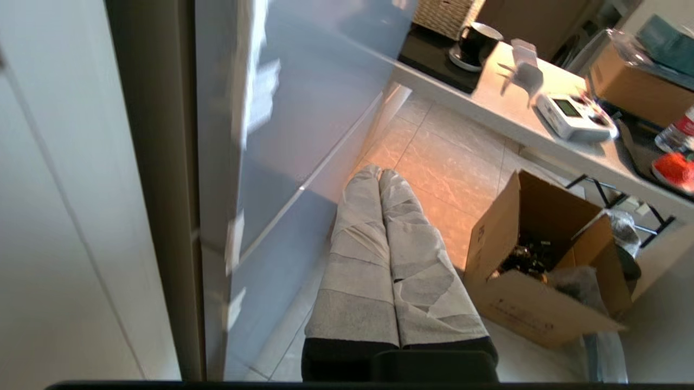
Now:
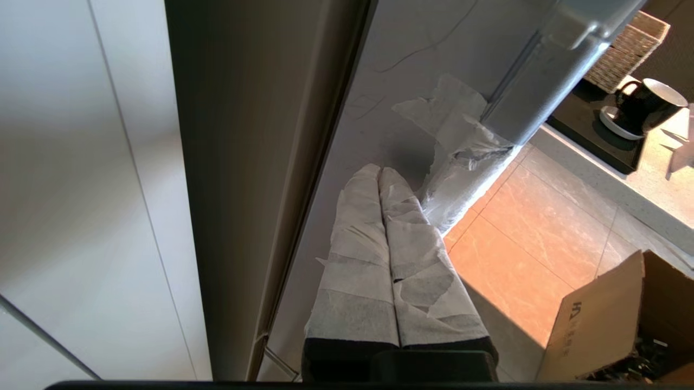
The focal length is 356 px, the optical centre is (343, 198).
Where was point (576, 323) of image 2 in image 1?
[482, 242]
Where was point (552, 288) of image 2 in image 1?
[462, 222]
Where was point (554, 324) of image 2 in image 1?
[468, 250]
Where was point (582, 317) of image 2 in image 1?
[485, 236]
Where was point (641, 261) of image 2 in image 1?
[517, 179]
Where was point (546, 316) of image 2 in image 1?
[461, 245]
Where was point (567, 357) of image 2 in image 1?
[479, 269]
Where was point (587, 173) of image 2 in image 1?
[445, 98]
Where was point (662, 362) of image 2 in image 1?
[549, 256]
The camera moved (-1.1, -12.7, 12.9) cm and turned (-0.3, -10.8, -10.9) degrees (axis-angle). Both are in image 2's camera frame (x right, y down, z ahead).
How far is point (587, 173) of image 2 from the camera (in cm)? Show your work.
Match in image 1: (445, 98)
Lens distortion: small
With the camera's turn undone = (445, 98) rotated by (0.3, 10.8, 10.9) degrees = (542, 117)
Shift in y = 117 - 173 = -56 px
Pixels from centre = 117 - 198 = -81 px
Depth = (focal length * move down - pixels from centre * move ahead) / shift = (356 * (-12.7) - (-81) * 12.9) / (-56) = (-4521.2 - (-1044.9)) / (-56) = -3476.3 / (-56) = 62.1 cm
